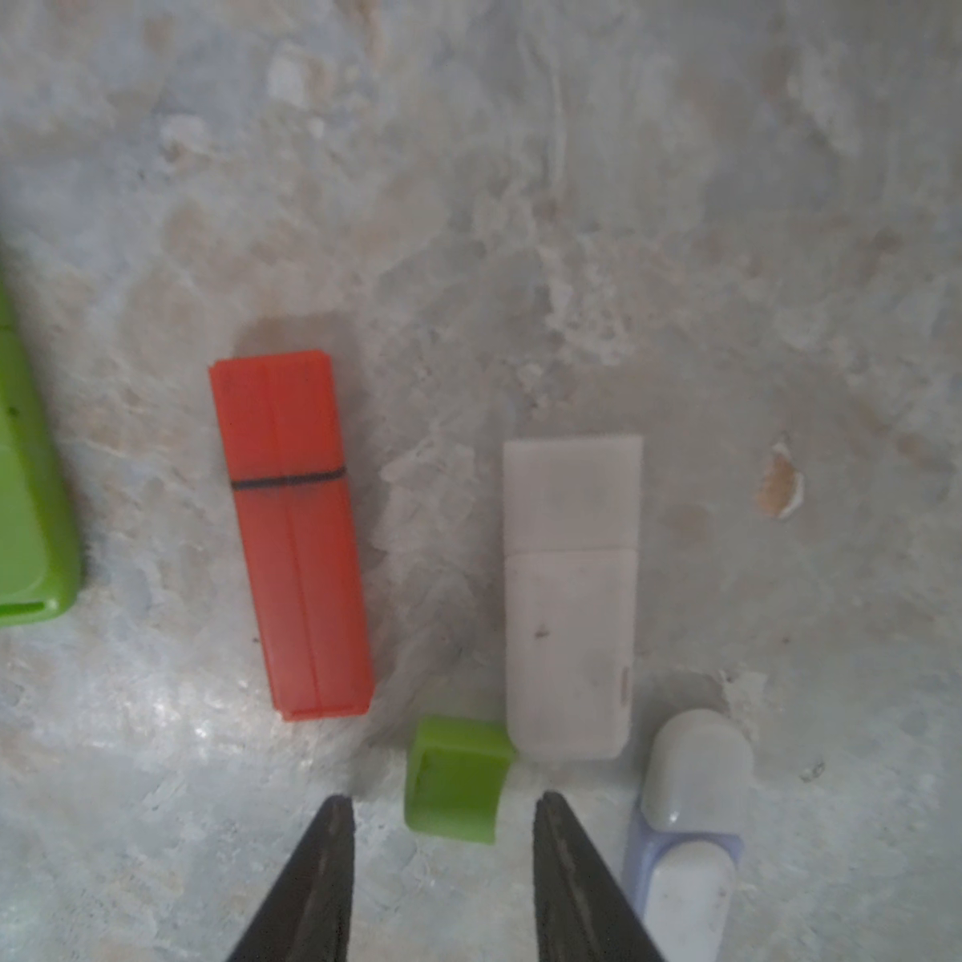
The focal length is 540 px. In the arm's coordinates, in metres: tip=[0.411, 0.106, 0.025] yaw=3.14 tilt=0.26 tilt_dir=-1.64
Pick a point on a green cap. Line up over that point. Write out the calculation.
Green cap: at (457, 779)
Going straight down, the gripper lands at: (446, 816)
Gap right in the picture ≈ 0.002 m
Gap up in the picture ≈ 0.007 m
Picture right, in the arm's axes = (cos(yaw), sin(yaw)) = (cos(3.14), sin(3.14)) = (-1.000, 0.002)
Picture up, in the arm's axes = (-sin(yaw), cos(yaw)) = (-0.002, -1.000)
Move = gap right * picture right + gap up * picture up = 0.002 * (-1.000, 0.002) + 0.007 * (-0.002, -1.000) = (-0.002, -0.007) m
New position = tip + move = (0.411, 0.106) + (-0.002, -0.007) = (0.409, 0.099) m
Distance to move = sqrt((-0.002)^2 + (-0.007)^2) = 0.007 m
Lined up before moving (within 0.02 m)? 0.007 < 0.02, so yes
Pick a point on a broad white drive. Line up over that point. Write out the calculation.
Broad white drive: at (570, 596)
Going straight down, the gripper lands at: (446, 816)
Gap right in the picture ≈ 0.020 m
Gap up in the picture ≈ 0.038 m
Picture right, in the arm's axes = (cos(yaw), sin(yaw)) = (cos(3.14), sin(3.14)) = (-1.000, 0.002)
Picture up, in the arm's axes = (-sin(yaw), cos(yaw)) = (-0.002, -1.000)
Move = gap right * picture right + gap up * picture up = 0.020 * (-1.000, 0.002) + 0.038 * (-0.002, -1.000) = (-0.020, -0.038) m
New position = tip + move = (0.411, 0.106) + (-0.020, -0.038) = (0.391, 0.068) m
Distance to move = sqrt((-0.020)^2 + (-0.038)^2) = 0.043 m
Lined up before moving (within 0.02 m)? 0.043 >= 0.02, so no
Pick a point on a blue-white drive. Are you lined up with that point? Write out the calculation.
Blue-white drive: at (690, 834)
Going straight down, the gripper lands at: (446, 816)
Gap right in the picture ≈ 0.045 m
Gap up in the picture ≈ -0.006 m
Picture right, in the arm's axes = (cos(yaw), sin(yaw)) = (cos(3.14), sin(3.14)) = (-1.000, 0.002)
Picture up, in the arm's axes = (-sin(yaw), cos(yaw)) = (-0.002, -1.000)
Move = gap right * picture right + gap up * picture up = 0.045 * (-1.000, 0.002) + (-0.006) * (-0.002, -1.000) = (-0.045, 0.006) m
New position = tip + move = (0.411, 0.106) + (-0.045, 0.006) = (0.366, 0.112) m
Distance to move = sqrt((-0.045)^2 + 0.006^2) = 0.045 m
Lined up (within 0.02 m)? 0.045 >= 0.02, so no
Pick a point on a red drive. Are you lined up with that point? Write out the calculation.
Red drive: at (291, 533)
Going straight down, the gripper lands at: (446, 816)
Gap right in the picture ≈ -0.024 m
Gap up in the picture ≈ 0.048 m
Picture right, in the arm's axes = (cos(yaw), sin(yaw)) = (cos(3.14), sin(3.14)) = (-1.000, 0.002)
Picture up, in the arm's axes = (-sin(yaw), cos(yaw)) = (-0.002, -1.000)
Move = gap right * picture right + gap up * picture up = -0.024 * (-1.000, 0.002) + 0.048 * (-0.002, -1.000) = (0.024, -0.048) m
New position = tip + move = (0.411, 0.106) + (0.024, -0.048) = (0.435, 0.058) m
Distance to move = sqrt(0.024^2 + (-0.048)^2) = 0.054 m
Lined up (within 0.02 m)? 0.054 >= 0.02, so no
